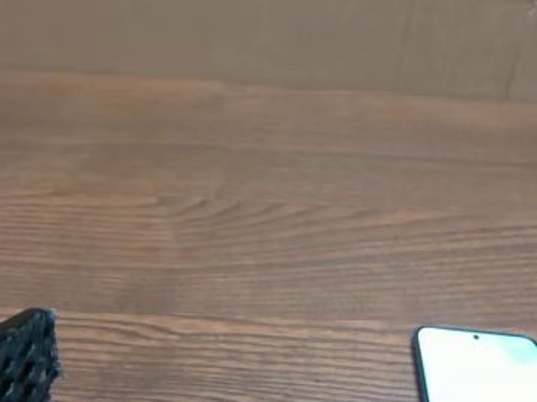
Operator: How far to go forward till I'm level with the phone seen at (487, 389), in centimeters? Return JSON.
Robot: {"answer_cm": 11.2}
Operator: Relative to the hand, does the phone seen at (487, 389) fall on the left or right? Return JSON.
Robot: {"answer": "right"}
